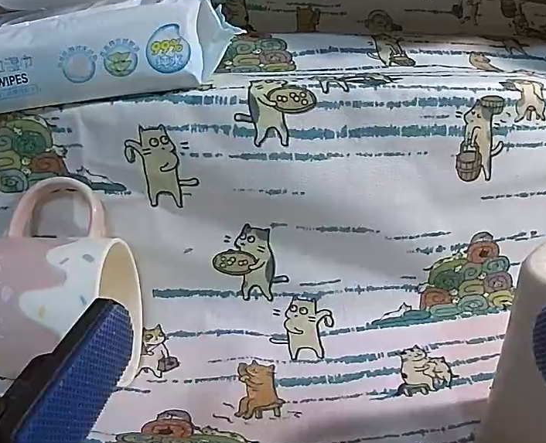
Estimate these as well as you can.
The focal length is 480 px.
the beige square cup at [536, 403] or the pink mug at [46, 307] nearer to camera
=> The beige square cup
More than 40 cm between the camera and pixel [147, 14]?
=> No
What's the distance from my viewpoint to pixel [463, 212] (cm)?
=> 29.7 cm
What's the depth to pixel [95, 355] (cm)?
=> 10.0 cm
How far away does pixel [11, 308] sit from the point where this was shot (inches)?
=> 8.4 in
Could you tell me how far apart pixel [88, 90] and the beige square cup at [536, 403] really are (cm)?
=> 26.6 cm
